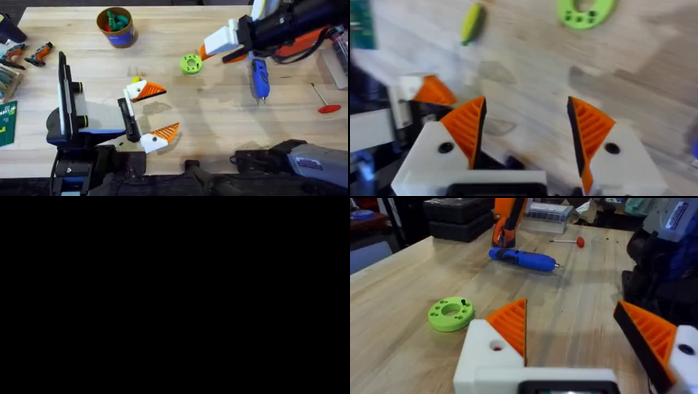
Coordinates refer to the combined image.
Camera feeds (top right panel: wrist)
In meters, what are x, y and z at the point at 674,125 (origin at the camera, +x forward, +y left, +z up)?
(0.313, -0.234, -0.048)

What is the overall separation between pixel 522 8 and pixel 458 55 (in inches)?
8.26

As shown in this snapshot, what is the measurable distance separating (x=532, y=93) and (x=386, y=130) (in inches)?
10.67

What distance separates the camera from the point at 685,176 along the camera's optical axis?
326 millimetres

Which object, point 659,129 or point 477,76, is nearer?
point 659,129

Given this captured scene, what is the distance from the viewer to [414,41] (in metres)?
0.569

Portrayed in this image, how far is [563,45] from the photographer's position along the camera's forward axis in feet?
1.196

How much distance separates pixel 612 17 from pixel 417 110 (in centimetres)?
36.3

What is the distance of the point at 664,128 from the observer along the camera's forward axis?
320 mm

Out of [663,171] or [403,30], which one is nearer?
[663,171]

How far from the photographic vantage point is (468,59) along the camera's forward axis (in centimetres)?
48.4

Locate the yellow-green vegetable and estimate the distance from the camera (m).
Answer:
(472, 23), 0.418 m

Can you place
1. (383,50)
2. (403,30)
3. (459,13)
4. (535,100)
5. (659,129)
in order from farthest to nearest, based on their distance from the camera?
(383,50) > (403,30) > (459,13) > (535,100) > (659,129)

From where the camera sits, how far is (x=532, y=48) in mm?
396

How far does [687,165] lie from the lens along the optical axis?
32.0 centimetres

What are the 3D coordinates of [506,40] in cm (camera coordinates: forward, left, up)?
(42.0, 4.1, 11.4)

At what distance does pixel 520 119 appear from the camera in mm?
454

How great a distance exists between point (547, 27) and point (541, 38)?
0.025 meters
